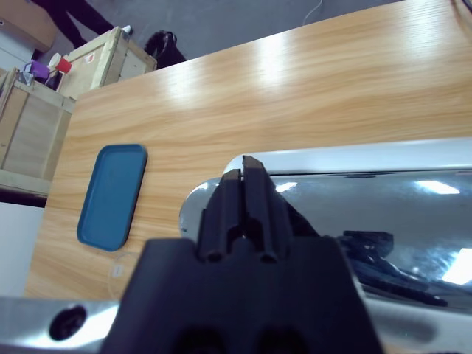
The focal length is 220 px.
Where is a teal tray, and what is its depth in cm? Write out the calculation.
Pixel: (114, 193)
Opposite edges: (98, 248), (124, 145)
Size in the image = √((124 - 98)² + (248 - 145)²) = 106 px
Actual size ≈ 22.9 cm
Depth = focal length × actual size / size in the image = 220 × 22.9 / 106 = 47.5 cm
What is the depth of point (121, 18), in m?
2.180
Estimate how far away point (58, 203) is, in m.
0.561
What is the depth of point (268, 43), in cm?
39.2
